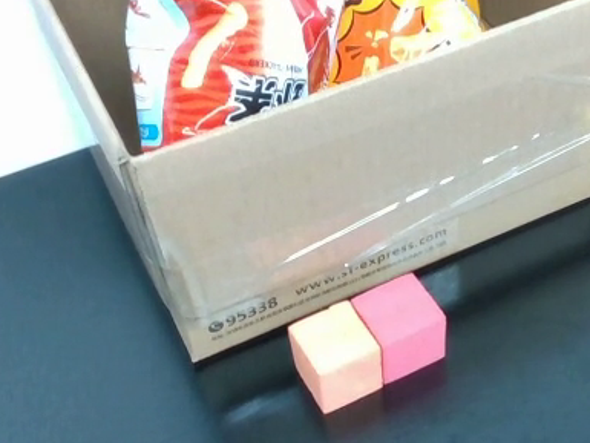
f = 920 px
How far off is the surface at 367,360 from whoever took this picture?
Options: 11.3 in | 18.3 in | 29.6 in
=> 18.3 in
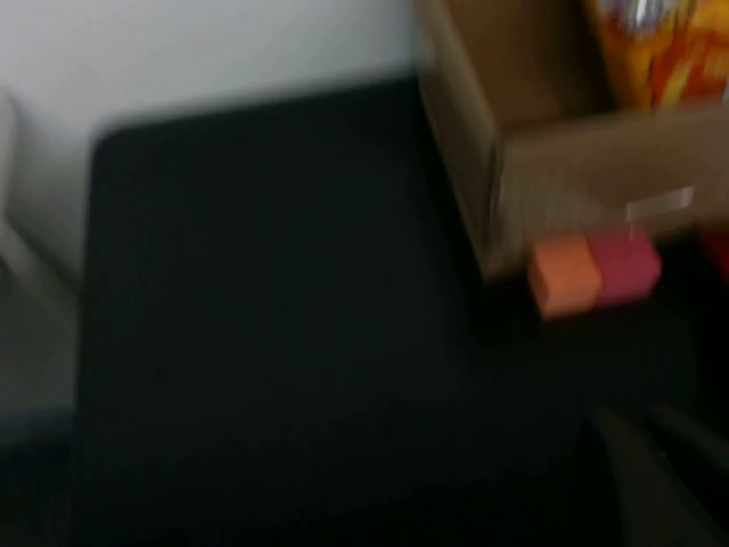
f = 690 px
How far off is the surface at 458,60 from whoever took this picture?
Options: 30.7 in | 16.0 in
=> 16.0 in
